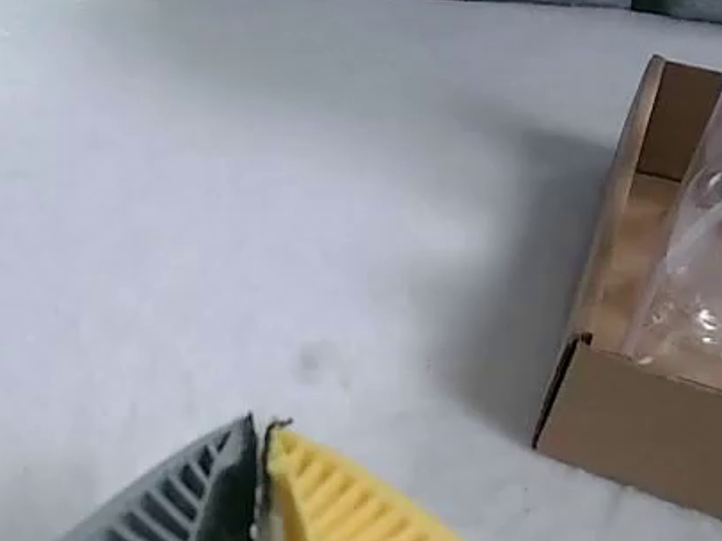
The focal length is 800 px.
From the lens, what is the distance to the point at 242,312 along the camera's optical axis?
0.28 metres

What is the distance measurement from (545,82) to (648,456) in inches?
9.30

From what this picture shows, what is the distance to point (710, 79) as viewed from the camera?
32.3 centimetres

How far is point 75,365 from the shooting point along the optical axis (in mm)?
258

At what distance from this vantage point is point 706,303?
219 mm

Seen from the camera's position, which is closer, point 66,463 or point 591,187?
point 66,463

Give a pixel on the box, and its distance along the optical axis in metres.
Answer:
(712, 445), 0.216 metres

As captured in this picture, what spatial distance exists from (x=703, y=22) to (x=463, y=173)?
21.5 centimetres

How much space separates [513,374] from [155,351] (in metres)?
0.12

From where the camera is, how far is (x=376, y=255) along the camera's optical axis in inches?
12.22

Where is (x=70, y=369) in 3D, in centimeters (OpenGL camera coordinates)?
(-9.5, -3.2, -25.7)

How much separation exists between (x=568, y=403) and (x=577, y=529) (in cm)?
3.8

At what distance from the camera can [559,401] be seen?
0.23m

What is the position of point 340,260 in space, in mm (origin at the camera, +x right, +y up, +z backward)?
(-8, 4, -306)

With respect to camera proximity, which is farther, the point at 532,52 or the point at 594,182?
the point at 532,52

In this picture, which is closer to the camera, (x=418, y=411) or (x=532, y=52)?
(x=418, y=411)

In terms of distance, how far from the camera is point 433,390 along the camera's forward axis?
265 millimetres

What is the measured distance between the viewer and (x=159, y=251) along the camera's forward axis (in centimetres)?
30.1
